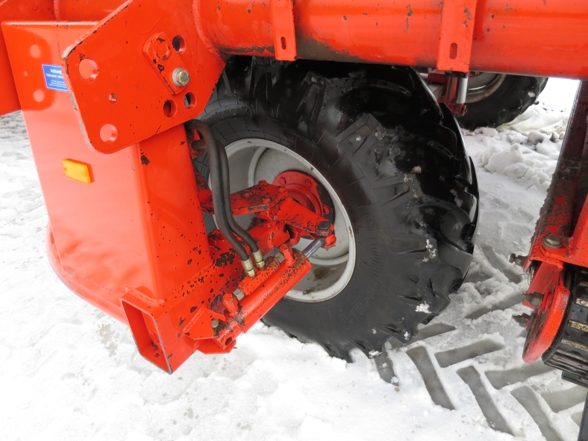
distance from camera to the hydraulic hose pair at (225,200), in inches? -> About 56.8 in.
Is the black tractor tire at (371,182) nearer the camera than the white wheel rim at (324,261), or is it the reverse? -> Closer: the black tractor tire
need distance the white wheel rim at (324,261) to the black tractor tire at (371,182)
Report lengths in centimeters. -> About 62.3 cm, straight-line.
